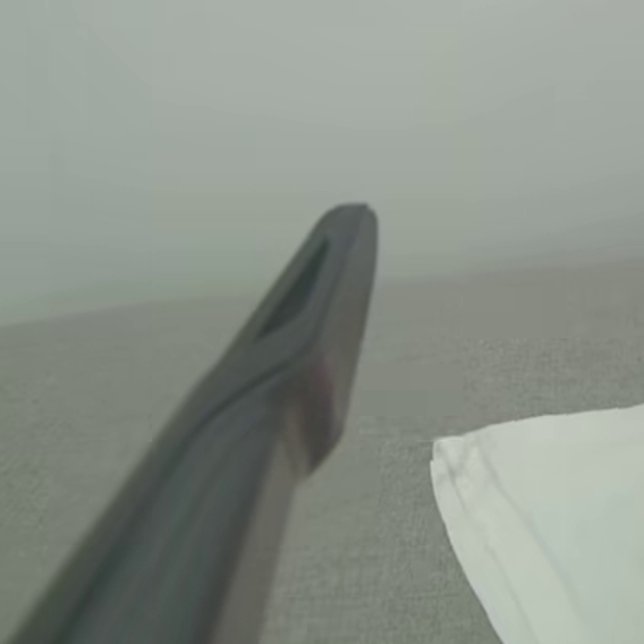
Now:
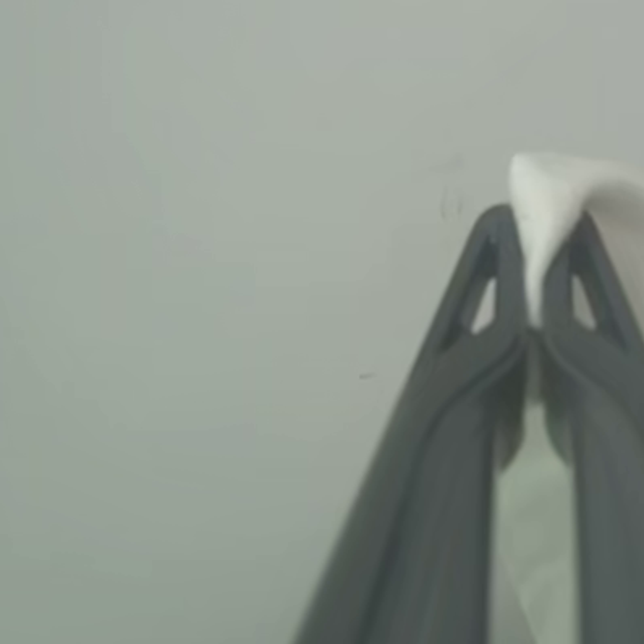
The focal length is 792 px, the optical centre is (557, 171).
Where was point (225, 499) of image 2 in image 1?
[122, 70]
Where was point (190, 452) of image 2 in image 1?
[95, 10]
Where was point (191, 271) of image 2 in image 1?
out of view
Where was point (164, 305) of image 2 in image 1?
out of view
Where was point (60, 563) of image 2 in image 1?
out of view
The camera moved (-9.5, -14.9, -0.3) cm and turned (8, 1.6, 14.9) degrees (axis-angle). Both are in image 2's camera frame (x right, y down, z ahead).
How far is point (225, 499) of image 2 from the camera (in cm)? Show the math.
Match in image 1: (122, 70)
Lens distortion: small
Corrected for the turn = (122, 70) rotated by (-8, -1.6, -14.9) degrees = (95, 299)
Parallax in y = 299 − 499 = -200 px
Pixels from centre = 299 − 171 = 128 px
Depth = (focal length × move down − pixels from centre × move ahead) ÷ parallax = (792 × (-14.9) − 128 × (-0.3)) ÷ (-200) = (-11800.8 − (-38.4)) ÷ (-200) = -11762.4 ÷ (-200) = 58.8 cm
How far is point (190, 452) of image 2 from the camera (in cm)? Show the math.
Match in image 1: (95, 10)
Lens distortion: small
Corrected for the turn = (95, 10) rotated by (-8, -1.6, -14.9) degrees = (57, 247)
Parallax in y = 247 − 452 = -205 px
Pixels from centre = 247 − 171 = 76 px
Depth = (focal length × move down − pixels from centre × move ahead) ÷ parallax = (792 × (-14.9) − 76 × (-0.3)) ÷ (-205) = (-11800.8 − (-22.8)) ÷ (-205) = -11778 ÷ (-205) = 57.5 cm
